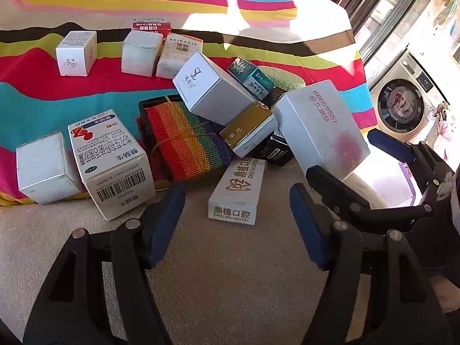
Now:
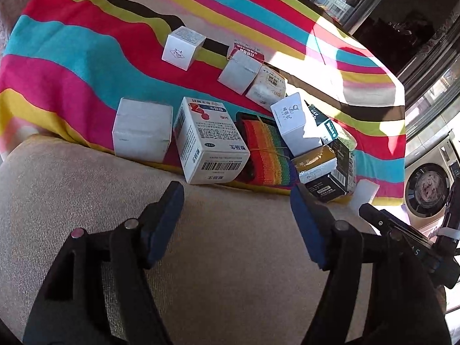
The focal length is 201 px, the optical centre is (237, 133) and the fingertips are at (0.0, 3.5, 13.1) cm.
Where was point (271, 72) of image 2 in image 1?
[179, 38]
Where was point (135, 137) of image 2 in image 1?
[38, 185]
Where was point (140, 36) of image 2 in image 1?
[33, 63]
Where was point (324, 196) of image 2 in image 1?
[277, 160]
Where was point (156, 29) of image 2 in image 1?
[47, 48]
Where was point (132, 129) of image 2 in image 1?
[32, 178]
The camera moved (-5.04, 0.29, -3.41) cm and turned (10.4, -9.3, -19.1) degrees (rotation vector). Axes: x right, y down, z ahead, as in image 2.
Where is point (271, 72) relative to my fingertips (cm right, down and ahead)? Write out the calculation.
Match in image 1: (179, 38)
Lens distortion: too large to triangulate
Estimated depth ≈ 29.3 cm
Right of the camera ≈ 5.2 cm
Down from the camera ≈ -9.2 cm
Offset = (right, down, depth) - fingertips = (5.2, -9.2, 29.3) - (0.0, 3.5, 13.1) = (5.2, -12.7, 16.2) cm
Is that point where the fingertips would close? no
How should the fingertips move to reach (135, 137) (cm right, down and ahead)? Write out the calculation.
Match in image 1: (38, 185)
Lens distortion: too large to triangulate
Estimated depth ≈ 13.1 cm
Right of the camera ≈ -7.2 cm
Down from the camera ≈ 0.3 cm
Offset = (right, down, depth) - fingertips = (-7.2, 0.3, 13.1) - (0.0, 3.5, 13.1) = (-7.2, -3.2, 0.0) cm
Is that point where the fingertips would close? no
